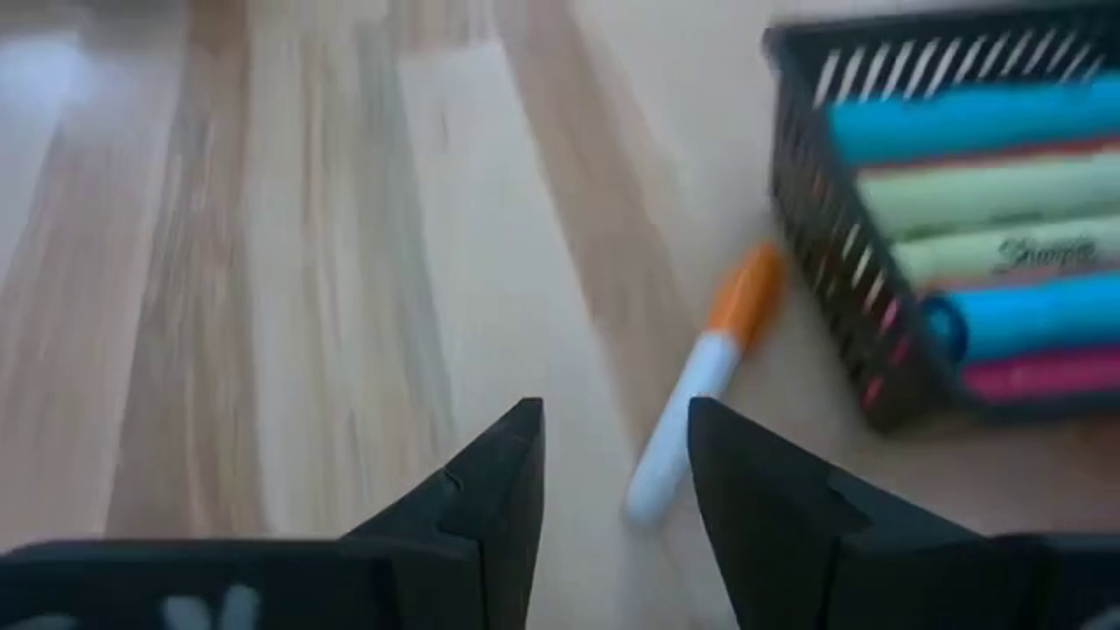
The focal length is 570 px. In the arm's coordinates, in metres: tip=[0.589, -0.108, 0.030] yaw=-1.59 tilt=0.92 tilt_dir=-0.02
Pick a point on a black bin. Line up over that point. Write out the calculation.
Black bin: pixel (1028, 42)
Spot straight below the gripper: (604, 473)
Error right in the picture ≈ 0.119 m
Error up in the picture ≈ 0.106 m
Picture right, in the arm's axes = (cos(yaw), sin(yaw)) = (cos(-1.59), sin(-1.59)) = (-0.019, -1.000)
Picture up, in the arm's axes = (-sin(yaw), cos(yaw)) = (1.000, -0.019)
Move = error right × picture right + error up × picture up = 0.119 × (-0.019, -1.000) + 0.106 × (1.000, -0.019) = (0.104, -0.121) m
Target = tip + move = (0.589, -0.108) + (0.104, -0.121) = (0.693, -0.229) m
Distance to move = √(0.104² + (-0.121)²) = 0.160 m
Lined up before the move (within 0.02 m)? 0.160 ≥ 0.02, so no
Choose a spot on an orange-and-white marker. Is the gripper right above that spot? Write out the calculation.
Orange-and-white marker: pixel (744, 307)
Spot straight below the gripper: (604, 473)
Error right in the picture ≈ 0.039 m
Error up in the picture ≈ 0.043 m
Picture right, in the arm's axes = (cos(yaw), sin(yaw)) = (cos(-1.59), sin(-1.59)) = (-0.019, -1.000)
Picture up, in the arm's axes = (-sin(yaw), cos(yaw)) = (1.000, -0.019)
Move = error right × picture right + error up × picture up = 0.039 × (-0.019, -1.000) + 0.043 × (1.000, -0.019) = (0.042, -0.040) m
Target = tip + move = (0.589, -0.108) + (0.042, -0.040) = (0.631, -0.148) m
Distance to move = √(0.042² + (-0.040)²) = 0.058 m
Lined up (within 0.02 m)? 0.058 ≥ 0.02, so no
